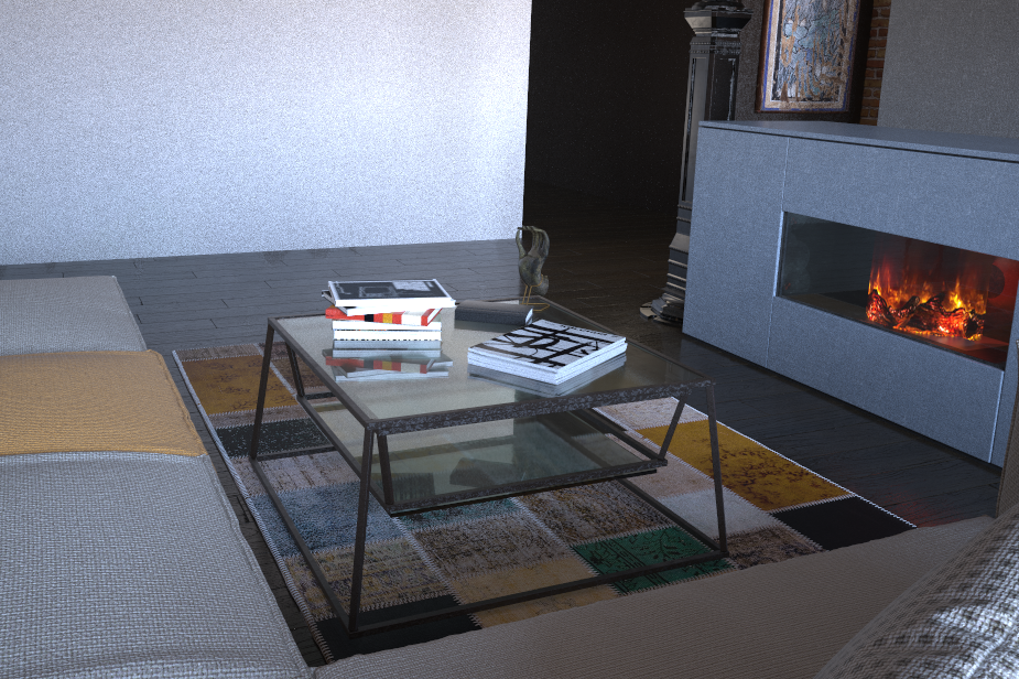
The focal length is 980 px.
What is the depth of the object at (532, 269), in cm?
254.7
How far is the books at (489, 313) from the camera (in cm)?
246.2
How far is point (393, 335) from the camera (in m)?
2.321
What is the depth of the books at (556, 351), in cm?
213.7
